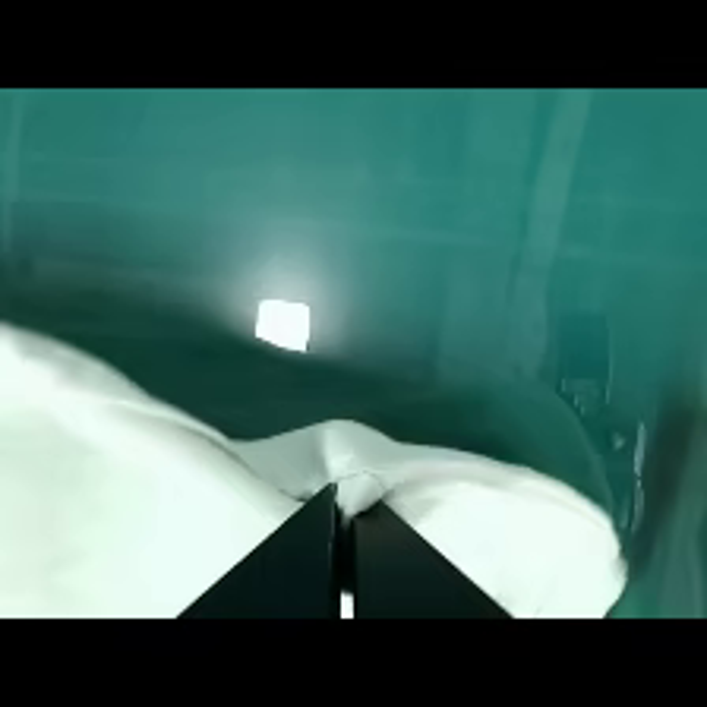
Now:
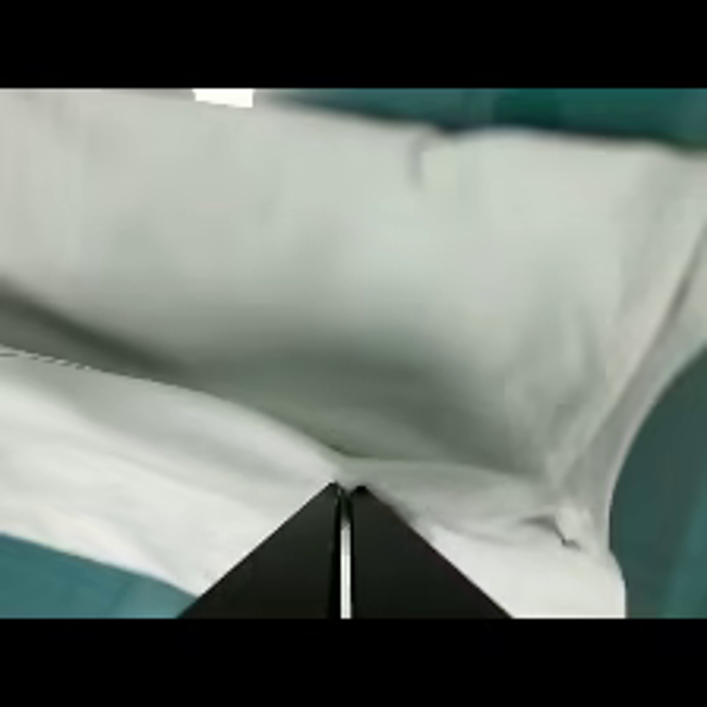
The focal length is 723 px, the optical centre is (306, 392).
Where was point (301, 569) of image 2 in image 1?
on the gripper
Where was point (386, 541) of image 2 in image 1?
on the gripper
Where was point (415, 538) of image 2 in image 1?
on the gripper
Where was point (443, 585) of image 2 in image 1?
on the gripper
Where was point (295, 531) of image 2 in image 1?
on the gripper
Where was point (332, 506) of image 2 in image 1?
on the gripper
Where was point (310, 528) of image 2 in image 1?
on the gripper
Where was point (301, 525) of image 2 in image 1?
on the gripper
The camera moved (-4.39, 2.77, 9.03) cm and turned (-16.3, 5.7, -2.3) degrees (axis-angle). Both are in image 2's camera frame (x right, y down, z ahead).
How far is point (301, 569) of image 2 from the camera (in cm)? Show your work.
In image 1: it moves with the camera, so can't triangulate
Estimated depth ≈ 12.0 cm
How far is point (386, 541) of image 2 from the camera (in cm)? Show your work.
In image 1: it moves with the camera, so can't triangulate
Estimated depth ≈ 13.2 cm
